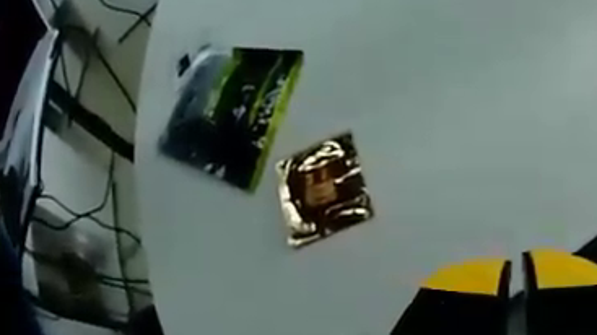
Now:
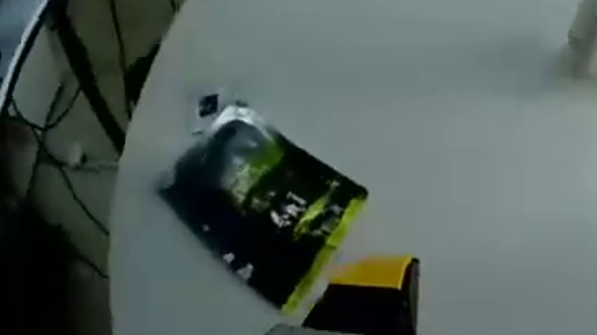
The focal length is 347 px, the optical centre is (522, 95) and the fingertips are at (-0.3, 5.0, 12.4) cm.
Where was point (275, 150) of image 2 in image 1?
[232, 60]
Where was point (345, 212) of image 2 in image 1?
[288, 77]
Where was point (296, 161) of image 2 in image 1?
[250, 60]
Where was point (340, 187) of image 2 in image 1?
[283, 61]
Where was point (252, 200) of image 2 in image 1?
[219, 110]
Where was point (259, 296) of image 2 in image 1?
[232, 186]
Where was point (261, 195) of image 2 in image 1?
[225, 101]
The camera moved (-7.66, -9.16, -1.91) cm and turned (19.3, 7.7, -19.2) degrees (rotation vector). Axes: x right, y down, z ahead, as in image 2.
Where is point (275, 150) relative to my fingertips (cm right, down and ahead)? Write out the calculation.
In image 1: (232, 60)
Lens distortion: too large to triangulate
Depth by eye: about 22.2 cm
Right of the camera: about -19.7 cm
Down from the camera: about 4.4 cm
From the fingertips = (right, down, depth) - fingertips = (-19.7, 4.4, 22.2) - (-0.3, 5.0, 12.4) = (-19.4, -0.6, 9.8) cm
Between the fingers? no
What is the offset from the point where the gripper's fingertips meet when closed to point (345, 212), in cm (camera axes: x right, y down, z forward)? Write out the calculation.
In image 1: (288, 77)
Lens distortion: too large to triangulate
Depth by eye: about 21.7 cm
Right of the camera: about -12.8 cm
Down from the camera: about 8.5 cm
From the fingertips = (right, down, depth) - fingertips = (-12.8, 8.5, 21.7) - (-0.3, 5.0, 12.4) = (-12.5, 3.5, 9.3) cm
Between the fingers? no
